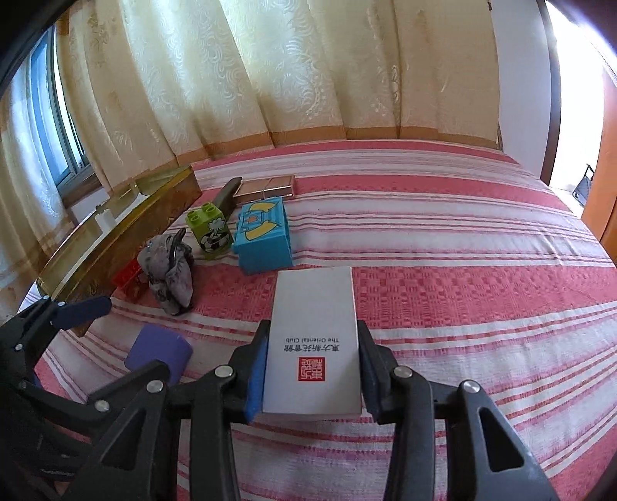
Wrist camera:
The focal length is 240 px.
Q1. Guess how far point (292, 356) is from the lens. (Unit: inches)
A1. about 3.8 in

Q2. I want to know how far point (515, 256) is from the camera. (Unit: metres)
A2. about 0.155 m

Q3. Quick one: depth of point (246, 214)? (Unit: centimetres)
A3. about 19.5 cm

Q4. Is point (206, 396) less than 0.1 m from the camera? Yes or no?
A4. yes

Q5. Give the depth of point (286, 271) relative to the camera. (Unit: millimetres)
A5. about 128 mm

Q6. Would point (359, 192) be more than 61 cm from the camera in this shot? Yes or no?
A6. no

